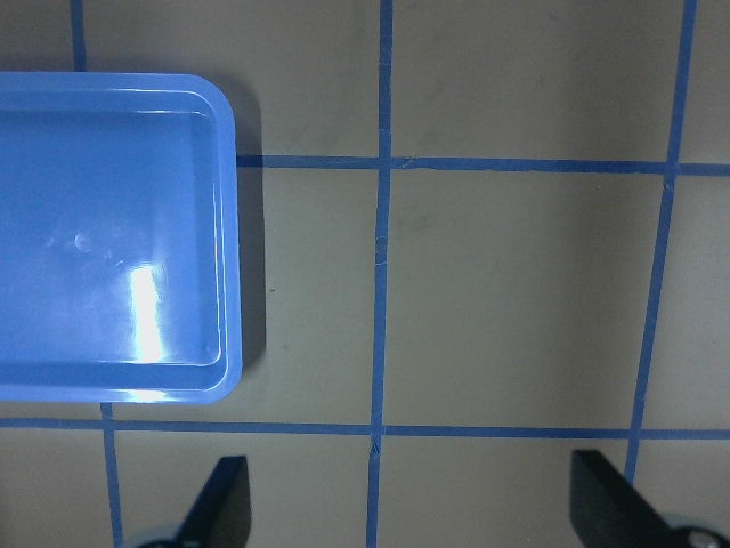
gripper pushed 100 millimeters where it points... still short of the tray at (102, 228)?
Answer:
yes
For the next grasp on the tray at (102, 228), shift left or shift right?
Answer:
left
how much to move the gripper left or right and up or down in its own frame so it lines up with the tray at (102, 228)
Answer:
238 millimeters to the left, then 69 millimeters up
